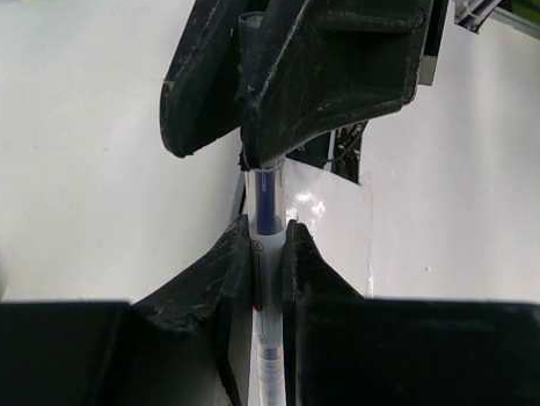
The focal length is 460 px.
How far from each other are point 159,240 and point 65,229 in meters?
0.082

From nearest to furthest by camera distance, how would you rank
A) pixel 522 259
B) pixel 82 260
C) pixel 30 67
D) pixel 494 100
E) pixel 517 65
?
1. pixel 82 260
2. pixel 30 67
3. pixel 522 259
4. pixel 494 100
5. pixel 517 65

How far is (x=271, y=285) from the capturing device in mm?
90

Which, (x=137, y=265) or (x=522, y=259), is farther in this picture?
(x=522, y=259)

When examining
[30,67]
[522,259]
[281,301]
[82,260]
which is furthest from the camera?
[522,259]

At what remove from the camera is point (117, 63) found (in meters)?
0.496

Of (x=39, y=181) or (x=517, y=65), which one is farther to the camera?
(x=517, y=65)

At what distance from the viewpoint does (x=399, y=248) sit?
51.5 cm

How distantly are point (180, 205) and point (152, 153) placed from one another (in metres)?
0.063

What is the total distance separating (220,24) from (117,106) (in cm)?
42.0

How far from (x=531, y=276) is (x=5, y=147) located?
603 mm

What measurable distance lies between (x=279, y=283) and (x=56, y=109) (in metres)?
0.435

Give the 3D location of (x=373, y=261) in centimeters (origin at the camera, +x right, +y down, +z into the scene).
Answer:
(11.4, 6.4, 49.8)

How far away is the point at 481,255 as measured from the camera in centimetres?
54.6

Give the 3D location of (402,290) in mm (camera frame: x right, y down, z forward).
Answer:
(144, 95, 494)

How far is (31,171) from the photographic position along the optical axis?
424 millimetres

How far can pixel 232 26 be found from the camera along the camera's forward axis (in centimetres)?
9.1

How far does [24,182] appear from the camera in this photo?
0.419 meters

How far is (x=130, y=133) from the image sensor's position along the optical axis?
18.44 inches

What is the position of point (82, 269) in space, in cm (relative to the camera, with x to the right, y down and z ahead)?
(-16.3, 5.8, 40.6)

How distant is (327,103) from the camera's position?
0.114 meters

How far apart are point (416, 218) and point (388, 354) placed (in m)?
0.533

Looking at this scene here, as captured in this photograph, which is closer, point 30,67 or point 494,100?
point 30,67
